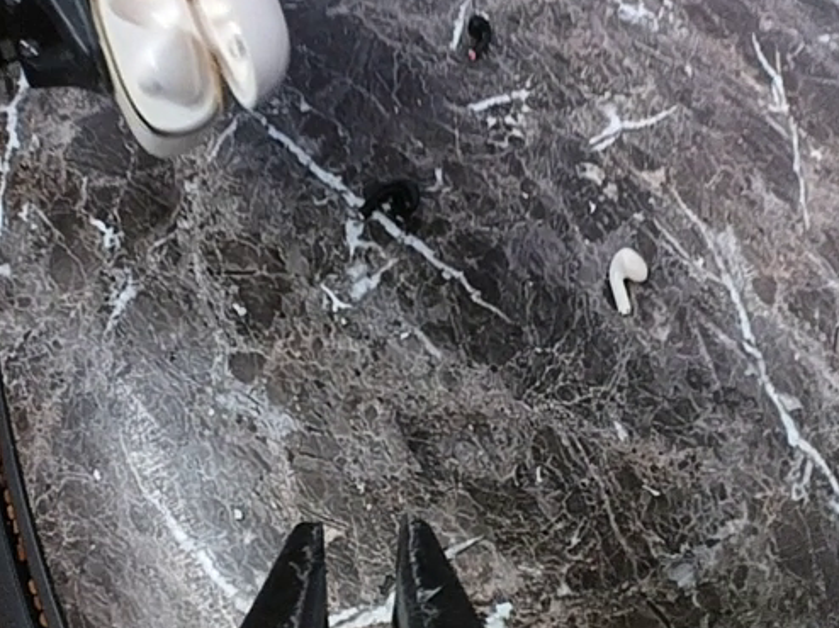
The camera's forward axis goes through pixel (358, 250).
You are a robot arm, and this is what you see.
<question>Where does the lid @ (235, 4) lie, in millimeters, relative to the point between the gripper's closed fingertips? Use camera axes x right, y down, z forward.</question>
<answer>(-27, -106, 24)</answer>
